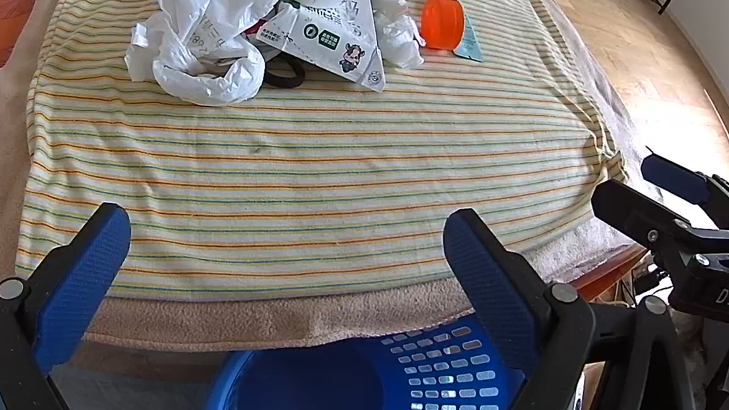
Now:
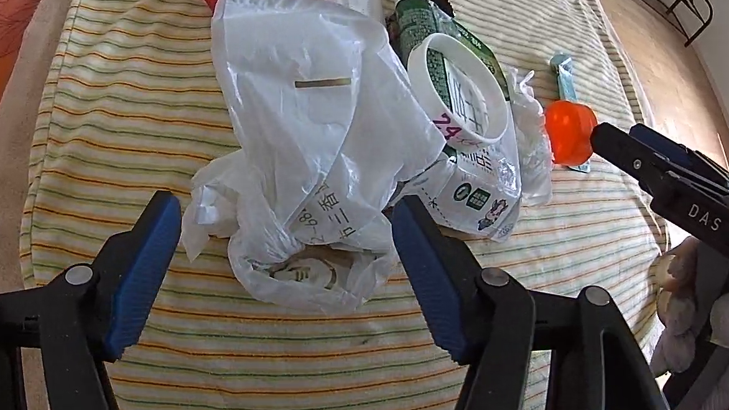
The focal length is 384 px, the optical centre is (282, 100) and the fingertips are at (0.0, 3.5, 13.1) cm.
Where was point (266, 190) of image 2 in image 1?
[172, 24]
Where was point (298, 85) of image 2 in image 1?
out of view
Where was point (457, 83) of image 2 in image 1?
out of view
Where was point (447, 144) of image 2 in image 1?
out of view
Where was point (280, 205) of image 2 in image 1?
[180, 31]
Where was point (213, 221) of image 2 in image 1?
[142, 45]
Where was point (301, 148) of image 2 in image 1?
out of view
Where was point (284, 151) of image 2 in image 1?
[180, 0]
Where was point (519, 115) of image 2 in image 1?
[381, 5]
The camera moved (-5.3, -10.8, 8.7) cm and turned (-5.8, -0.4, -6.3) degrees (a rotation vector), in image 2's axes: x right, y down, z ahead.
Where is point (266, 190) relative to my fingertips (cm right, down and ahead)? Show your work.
Match in image 1: (172, 24)
Lens distortion: small
Without the rotation = (172, 24) rotated by (5.8, 0.4, 6.3) degrees = (183, -29)
Parallax in y = -29 - 190 = -219 px
Pixels from centre = -29 - 100 = -129 px
Depth = (focal length · move down - pixels from centre · move ahead) / parallax = (384 · (-10.8) - (-129) · 8.7) / (-219) = (-4147.2 - (-1122.3)) / (-219) = -3024.9 / (-219) = 13.8 cm
Right of the camera = (x - centre x) · depth / focal length = (266 - 282) · 13.8 / 384 = -0.6 cm
Down from the camera = (y - centre y) · depth / focal length = (190 - 100) · 13.8 / 384 = 3.2 cm
Offset = (right, down, depth) - fingertips = (-0.6, 3.2, 13.8) - (0.0, 3.5, 13.1) = (-0.6, -0.3, 0.7) cm
Between the fingers? maybe
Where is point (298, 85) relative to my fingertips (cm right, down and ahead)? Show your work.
Match in image 1: out of view, so can't triangulate
Depth ≈ 12.5 cm
Right of the camera = (x - centre x) · depth / focal length = (298 - 282) · 12.5 / 384 = 0.5 cm
Down from the camera = (y - centre y) · depth / focal length = (85 - 100) · 12.5 / 384 = -0.5 cm
Offset = (right, down, depth) - fingertips = (0.5, -0.5, 12.5) - (0.0, 3.5, 13.1) = (0.5, -4.0, -0.6) cm
Between the fingers? no
